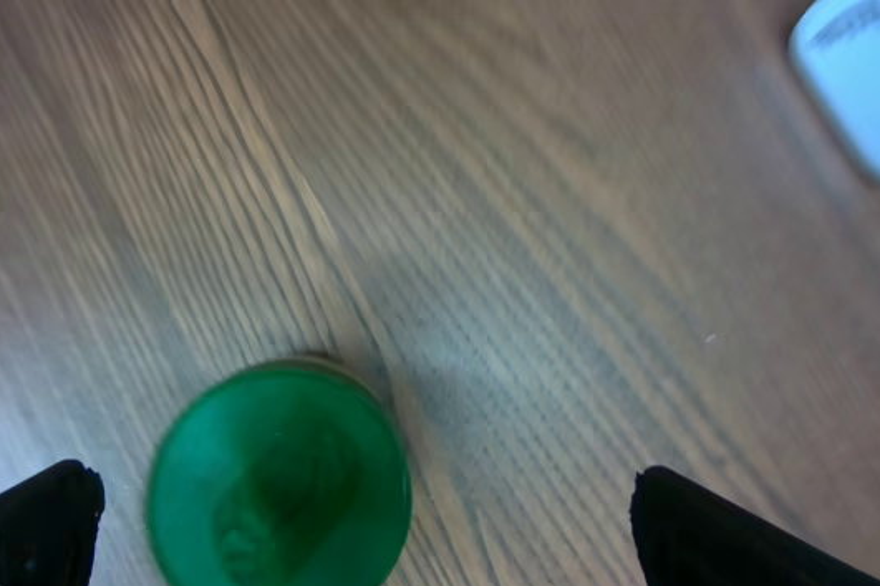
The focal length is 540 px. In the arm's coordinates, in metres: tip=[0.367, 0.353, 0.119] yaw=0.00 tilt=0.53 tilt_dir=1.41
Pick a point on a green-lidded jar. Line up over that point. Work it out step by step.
Green-lidded jar: pixel (279, 495)
Where the gripper would land: (362, 452)
Offset right in the picture ~ -0.020 m
Offset up in the picture ~ -0.010 m
Picture right, in the arm's axes = (cos(yaw), sin(yaw)) = (cos(0.00), sin(0.00)) = (1.000, 0.000)
Picture up, in the arm's axes = (-sin(yaw), cos(yaw)) = (0.000, 1.000)
Move = offset right * picture right + offset up * picture up = -0.020 * (1.000, 0.000) + (-0.010) * (0.000, 1.000) = (-0.020, -0.010) m
New position = tip + move = (0.367, 0.353) + (-0.020, -0.010) = (0.347, 0.343) m
Length of the move = sqrt((-0.020)**2 + (-0.010)**2) = 0.022 m
Lined up before the move (within 0.02 m)? 0.022 >= 0.02, so no
